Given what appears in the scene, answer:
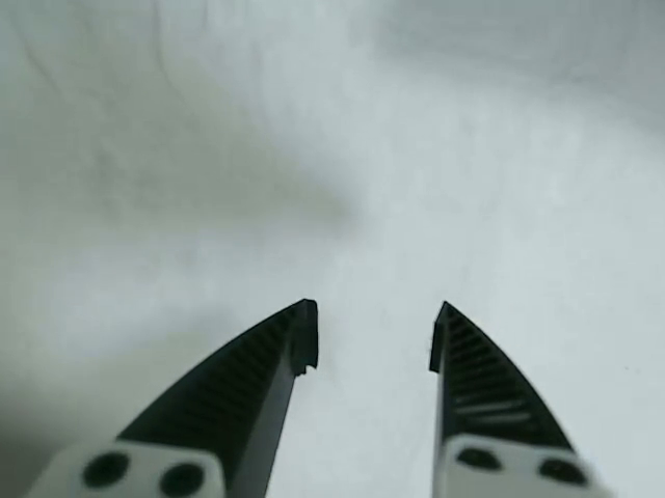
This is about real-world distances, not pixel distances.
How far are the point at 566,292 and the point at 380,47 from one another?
10.8 centimetres

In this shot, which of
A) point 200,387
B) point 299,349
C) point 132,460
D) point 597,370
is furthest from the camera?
point 597,370

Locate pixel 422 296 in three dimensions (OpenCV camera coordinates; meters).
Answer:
(0.028, 0.017, 0.167)

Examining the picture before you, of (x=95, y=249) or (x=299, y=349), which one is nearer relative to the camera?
(x=299, y=349)

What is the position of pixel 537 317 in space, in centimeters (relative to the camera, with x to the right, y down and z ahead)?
(7.1, 2.5, 17.3)

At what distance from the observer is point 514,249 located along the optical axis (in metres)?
0.167

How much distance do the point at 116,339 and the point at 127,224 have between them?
0.040 m

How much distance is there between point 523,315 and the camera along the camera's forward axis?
0.172m

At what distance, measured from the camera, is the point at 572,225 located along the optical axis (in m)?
0.167

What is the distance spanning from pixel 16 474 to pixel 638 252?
0.785 feet

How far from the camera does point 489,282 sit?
0.169 m

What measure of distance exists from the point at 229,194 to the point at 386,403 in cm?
9.4

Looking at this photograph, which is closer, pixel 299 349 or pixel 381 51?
pixel 299 349

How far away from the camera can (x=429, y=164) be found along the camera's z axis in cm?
15.9

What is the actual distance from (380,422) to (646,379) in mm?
104

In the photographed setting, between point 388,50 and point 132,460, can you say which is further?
point 388,50

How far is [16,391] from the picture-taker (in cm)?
16.2

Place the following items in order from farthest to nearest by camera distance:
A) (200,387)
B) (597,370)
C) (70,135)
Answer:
1. (597,370)
2. (70,135)
3. (200,387)

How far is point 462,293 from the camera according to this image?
6.63 inches

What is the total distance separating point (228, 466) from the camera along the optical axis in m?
0.077

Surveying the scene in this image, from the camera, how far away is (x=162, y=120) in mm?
150

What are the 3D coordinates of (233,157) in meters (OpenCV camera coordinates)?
(-0.036, -0.030, 0.154)

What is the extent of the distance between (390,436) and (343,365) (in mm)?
34
